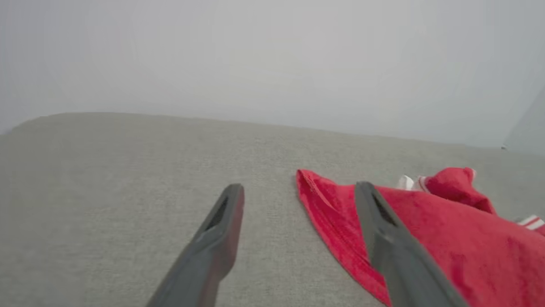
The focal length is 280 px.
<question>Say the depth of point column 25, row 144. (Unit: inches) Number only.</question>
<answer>13.9</answer>
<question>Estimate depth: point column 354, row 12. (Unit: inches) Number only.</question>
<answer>19.0</answer>
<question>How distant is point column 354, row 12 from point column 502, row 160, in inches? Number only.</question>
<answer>13.8</answer>
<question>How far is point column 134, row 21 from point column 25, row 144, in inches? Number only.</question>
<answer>9.6</answer>
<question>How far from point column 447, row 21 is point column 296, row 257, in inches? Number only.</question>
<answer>21.5</answer>
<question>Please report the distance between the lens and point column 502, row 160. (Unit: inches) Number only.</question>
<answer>15.1</answer>
